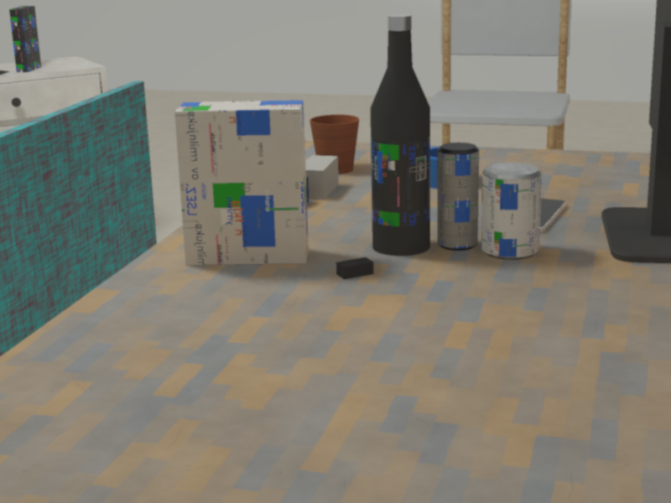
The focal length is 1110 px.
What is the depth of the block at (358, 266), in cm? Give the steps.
Physical size ≈ 4.6 cm
Edge pixels: (337, 271), (373, 264)
Apparent size = √((373 - 337)² + (271 - 264)²) = 37 px
Distance from the camera = focal length × physical size / apparent size = 1110 × 4.6 / 37 = 138.0 cm
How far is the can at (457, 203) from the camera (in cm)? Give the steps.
Physical size ≈ 13.9 cm
Edge pixels: (457, 250), (458, 143)
Apparent size = √((458 - 457)² + (250 - 143)²) = 107 px
Distance from the camera = focal length × physical size / apparent size = 1110 × 13.9 / 107 = 144.2 cm
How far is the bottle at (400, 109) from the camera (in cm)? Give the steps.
Physical size ≈ 30.4 cm
Edge pixels: (400, 14), (400, 256)
Apparent size = 256 - 14 = 242 px
Distance from the camera = focal length × physical size / apparent size = 1110 × 30.4 / 242 = 139.4 cm
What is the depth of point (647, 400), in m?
1.02
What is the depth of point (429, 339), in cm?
116.5
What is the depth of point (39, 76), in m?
3.21
